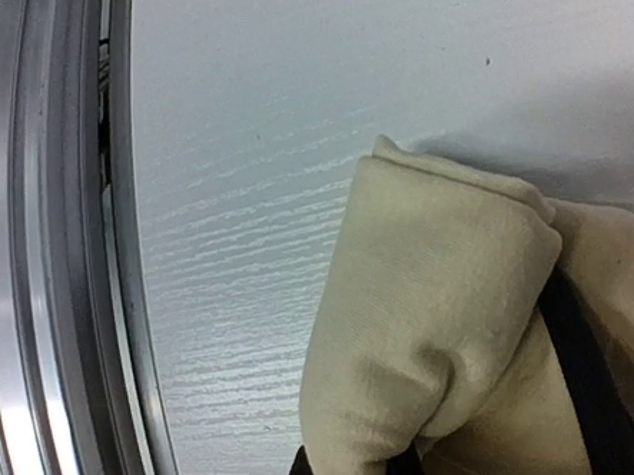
the aluminium rail at <37, 299> distance to camera (m)	0.137
the cream underwear at <481, 299> distance to camera (m)	0.074
pixel <223, 126> distance to camera (m)	0.131
pixel <162, 342> distance to camera (m)	0.132
pixel <564, 295> distance to camera (m)	0.083
pixel <571, 304> distance to camera (m)	0.082
pixel <631, 150> depth from viewpoint (m)	0.093
distance from camera to pixel <98, 113> (m)	0.148
